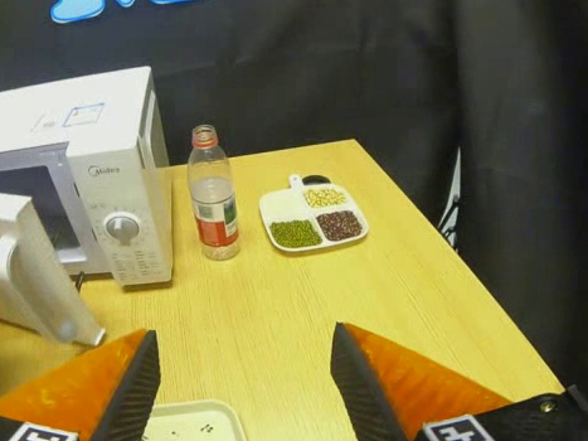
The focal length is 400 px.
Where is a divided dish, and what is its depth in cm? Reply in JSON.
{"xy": [311, 216], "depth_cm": 61.1}
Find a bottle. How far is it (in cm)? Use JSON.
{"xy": [213, 194], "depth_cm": 51.0}
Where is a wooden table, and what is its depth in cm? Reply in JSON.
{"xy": [311, 311], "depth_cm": 46.8}
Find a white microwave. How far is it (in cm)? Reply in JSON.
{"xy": [59, 140], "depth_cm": 42.9}
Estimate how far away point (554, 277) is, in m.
0.626
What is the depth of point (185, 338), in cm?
44.9
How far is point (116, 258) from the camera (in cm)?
48.9
